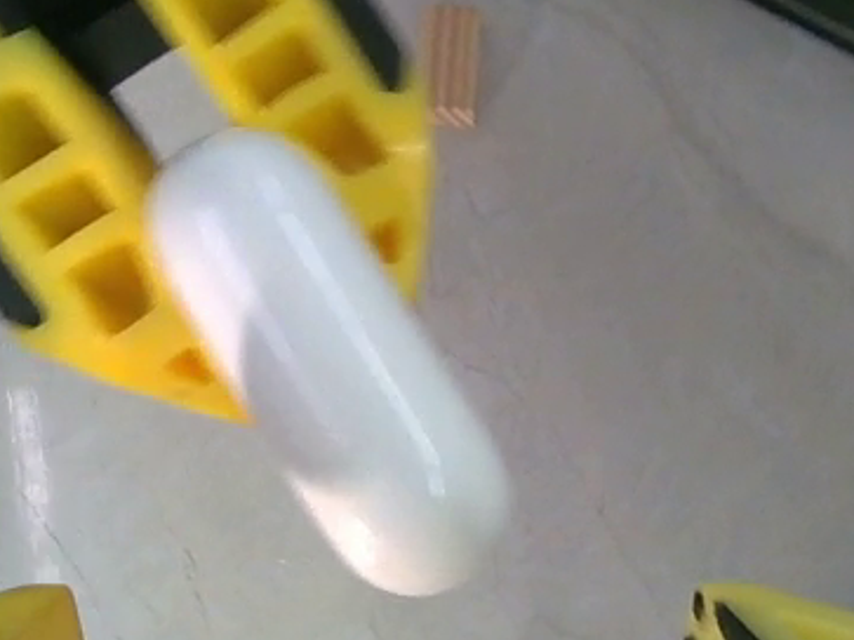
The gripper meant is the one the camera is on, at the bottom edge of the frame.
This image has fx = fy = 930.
| the small wooden block horizontal side vs hand | right |
